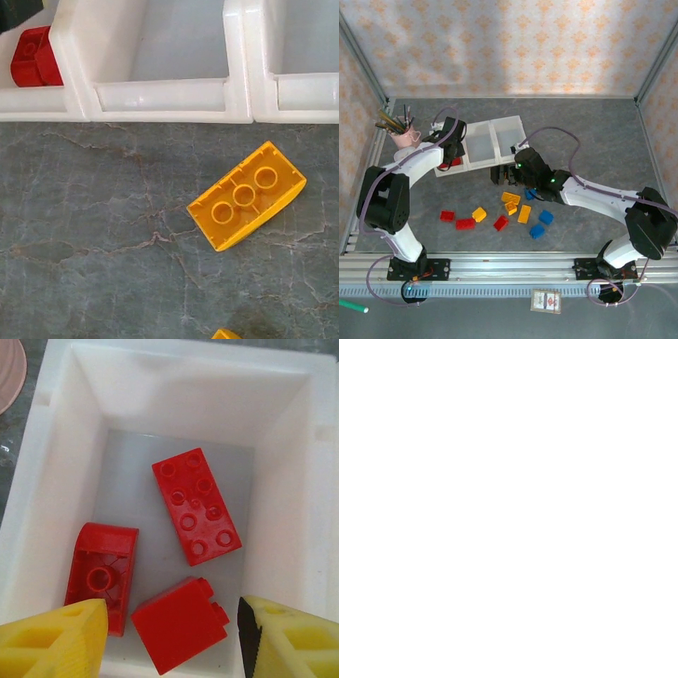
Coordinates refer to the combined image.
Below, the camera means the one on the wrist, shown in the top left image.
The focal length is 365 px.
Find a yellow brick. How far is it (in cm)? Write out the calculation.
Pixel: (247, 195)
Endpoints: (203, 233), (290, 162)
Span in the image = sqrt((290 - 203)^2 + (233 - 162)^2) = 112 px
Physical span ≈ 6.4 cm
Depth = focal length * physical span / span in the image = 365 * 6.4 / 112 = 20.9 cm
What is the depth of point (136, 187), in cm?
26.6
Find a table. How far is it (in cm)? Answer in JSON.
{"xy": [93, 195], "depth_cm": 27.9}
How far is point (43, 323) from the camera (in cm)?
25.8
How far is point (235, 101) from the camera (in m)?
0.216
